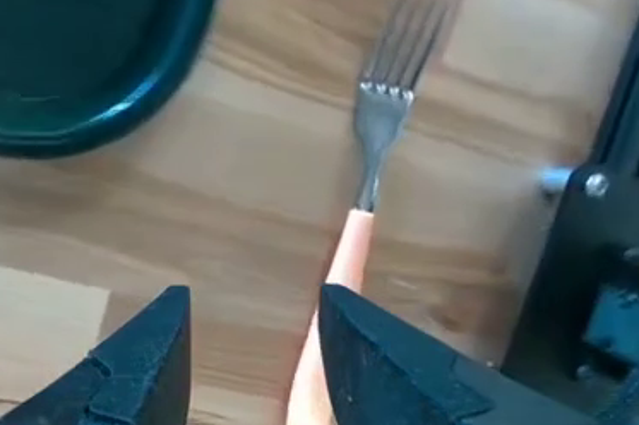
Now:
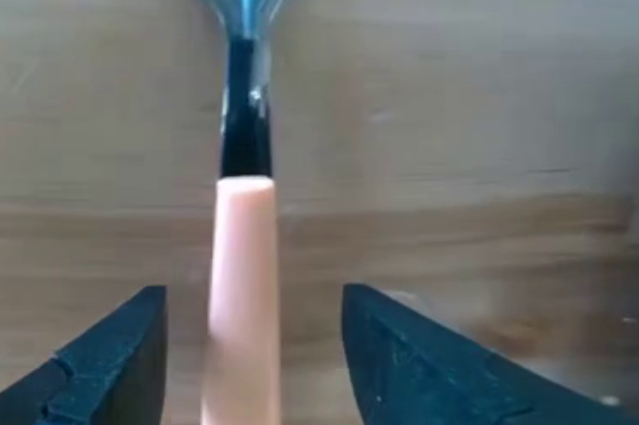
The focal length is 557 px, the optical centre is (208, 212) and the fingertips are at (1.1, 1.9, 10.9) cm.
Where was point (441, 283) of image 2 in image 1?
[425, 282]
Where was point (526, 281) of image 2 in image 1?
[459, 290]
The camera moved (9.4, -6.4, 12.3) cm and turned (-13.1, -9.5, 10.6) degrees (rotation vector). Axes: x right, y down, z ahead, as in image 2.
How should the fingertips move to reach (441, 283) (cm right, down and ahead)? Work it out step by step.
Same point in image 1: (425, 282)
Lens distortion: small
With the camera's turn undone = (425, 282) rotated by (13.1, 9.5, -10.6) degrees = (539, 101)
Shift in y = 101 - 283 = -182 px
Pixels from centre = 101 - 212 = -111 px
Depth = (focal length * move down - pixels from centre * move ahead) / shift = (557 * (-6.4) - (-111) * 12.3) / (-182) = (-3564.8 - (-1365.3)) / (-182) = -2199.5 / (-182) = 12.1 cm
Right of the camera = (x - centre x) * depth / focal length = (441 - 208) * 12.1 / 557 = 5.1 cm
Down from the camera = (y - centre y) * depth / focal length = (283 - 212) * 12.1 / 557 = 1.5 cm
Offset = (right, down, depth) - fingertips = (5.1, 1.5, 12.1) - (1.1, 1.9, 10.9) = (4.0, -0.4, 1.2) cm
Would closing now pinch that exact spot? maybe
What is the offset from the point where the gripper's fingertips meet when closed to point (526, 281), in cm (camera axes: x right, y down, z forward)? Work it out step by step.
Same point in image 1: (459, 290)
Lens distortion: small
With the camera's turn undone = (459, 290) rotated by (13.1, 9.5, -10.6) degrees = (581, 102)
Shift in y = 102 - 281 = -179 px
Pixels from centre = 102 - 212 = -110 px
Depth = (focal length * move down - pixels from centre * move ahead) / shift = (557 * (-6.4) - (-110) * 12.3) / (-179) = (-3564.8 - (-1353)) / (-179) = -2211.8 / (-179) = 12.4 cm
Right of the camera = (x - centre x) * depth / focal length = (526 - 208) * 12.4 / 557 = 7.1 cm
Down from the camera = (y - centre y) * depth / focal length = (281 - 212) * 12.4 / 557 = 1.5 cm
Offset = (right, down, depth) - fingertips = (7.1, 1.5, 12.4) - (1.1, 1.9, 10.9) = (6.0, -0.4, 1.5) cm
Would closing now pinch that exact spot? no
